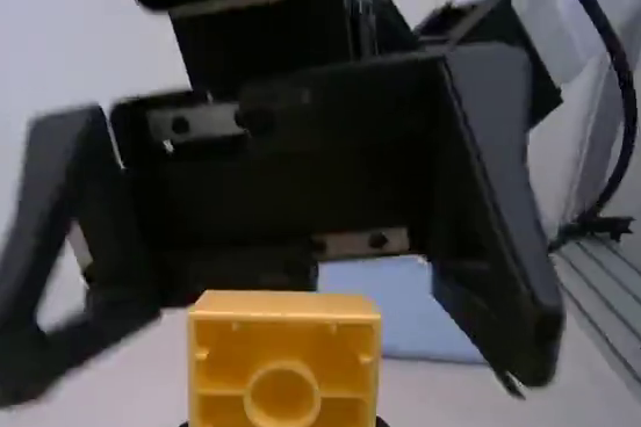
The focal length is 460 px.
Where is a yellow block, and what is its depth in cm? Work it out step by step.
Location: (283, 362)
Edge pixels: (189, 422), (374, 422)
Span in pixels = 374 - 189 = 185 px
Real span ≈ 3.1 cm
Depth = focal length · real span / span in pixels = 460 · 3.1 / 185 = 7.7 cm
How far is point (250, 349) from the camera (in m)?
0.08
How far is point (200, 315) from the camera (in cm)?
7.4
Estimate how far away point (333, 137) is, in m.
0.13
